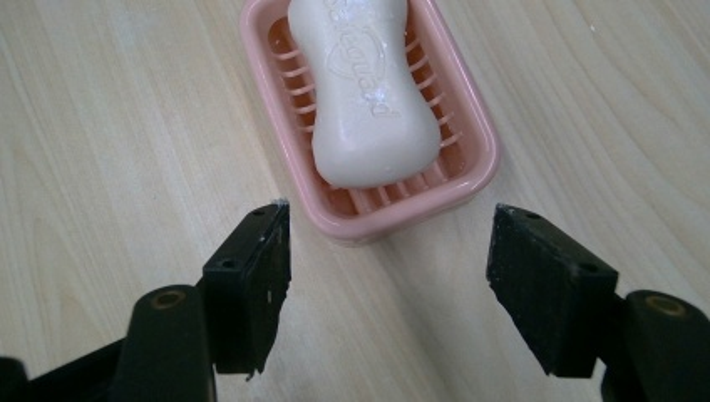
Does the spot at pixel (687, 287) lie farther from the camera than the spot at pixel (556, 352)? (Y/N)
Y

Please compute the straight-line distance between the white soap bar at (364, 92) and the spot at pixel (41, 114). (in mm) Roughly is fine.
183

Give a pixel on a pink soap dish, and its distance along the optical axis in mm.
(478, 143), 147 mm

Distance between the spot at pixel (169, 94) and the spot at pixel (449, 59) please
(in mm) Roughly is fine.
143

